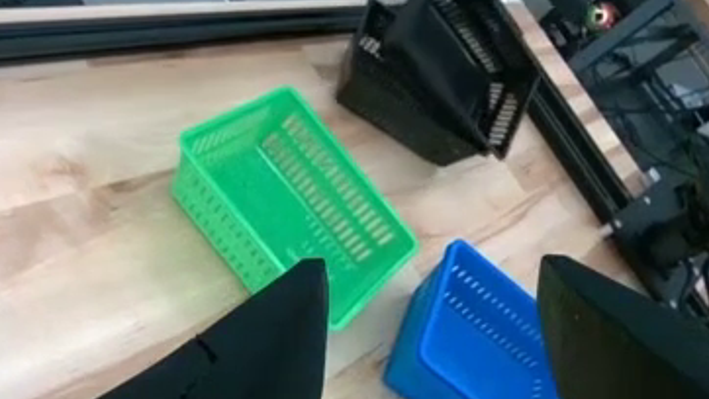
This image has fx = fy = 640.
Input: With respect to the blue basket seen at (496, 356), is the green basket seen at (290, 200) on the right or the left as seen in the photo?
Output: left
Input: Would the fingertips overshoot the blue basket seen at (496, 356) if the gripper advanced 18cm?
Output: nope
